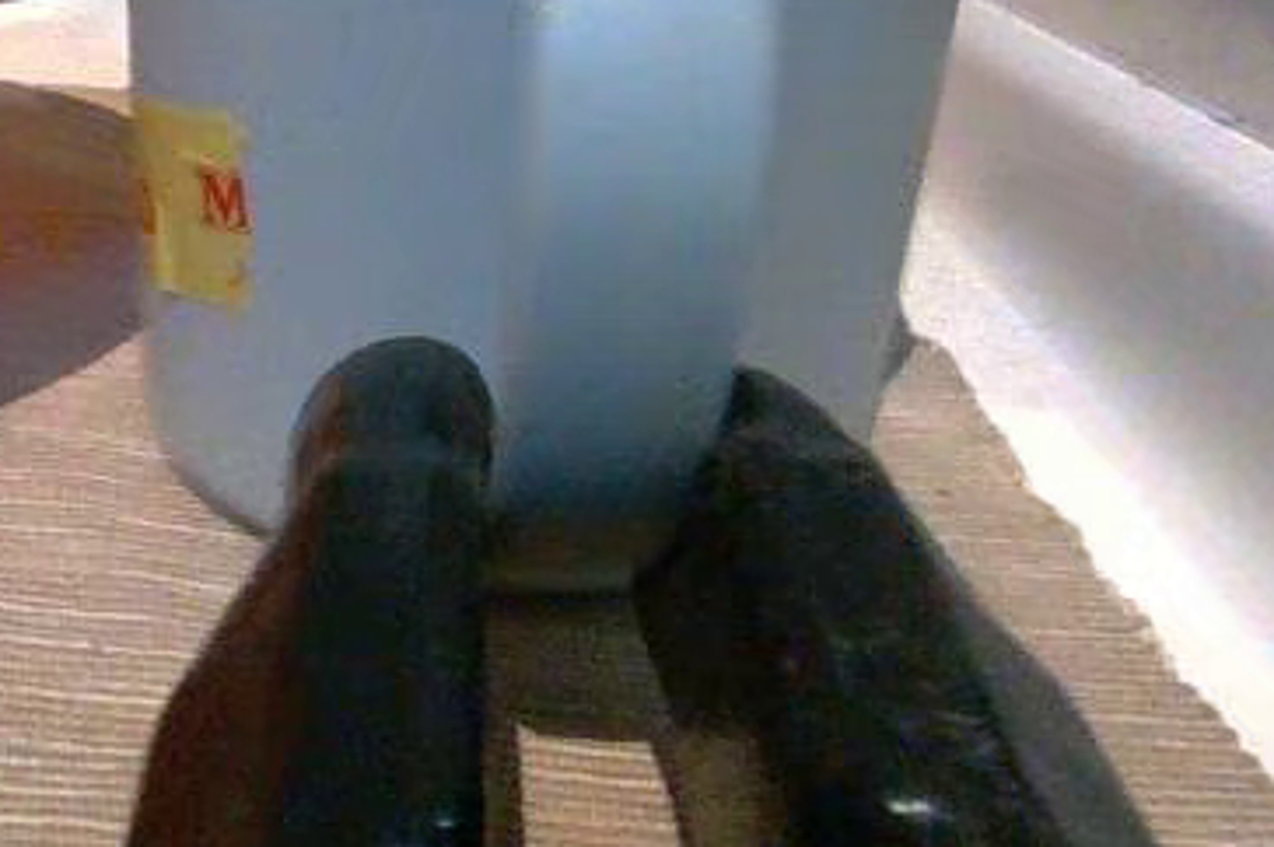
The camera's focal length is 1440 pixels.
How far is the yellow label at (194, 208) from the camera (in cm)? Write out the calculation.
Physical size ≈ 1.8 cm
Edges: (189, 107), (199, 299)
Size in pixels = √((199 - 189)² + (299 - 107)²) = 192 px
Distance from the camera = focal length × physical size / size in pixels = 1440 × 1.8 / 192 = 13.5 cm
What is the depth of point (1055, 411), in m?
0.16
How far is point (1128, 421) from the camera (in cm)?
15.7
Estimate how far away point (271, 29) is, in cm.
11.1
